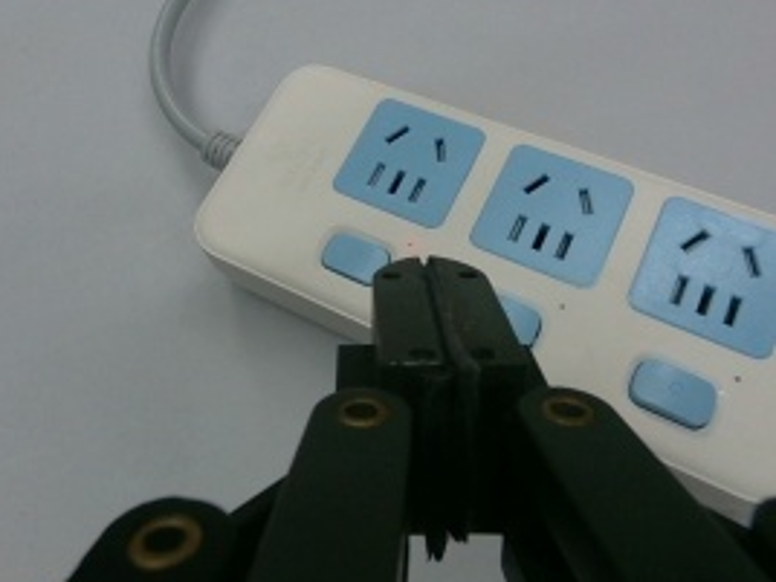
Question: Looking from the bottom of the picture upward, is the blue button at (670, 389) seen earlier than the power strip?
Answer: yes

Question: Sorting the blue button at (670, 389) and the power strip by pixel row counted from the top, smallest first, which ends up first in the list: the power strip or the blue button at (670, 389)?
Answer: the power strip

Question: Gust hitting the blue button at (670, 389) on its outward-facing side: would it move right or left in the photo?
Answer: left

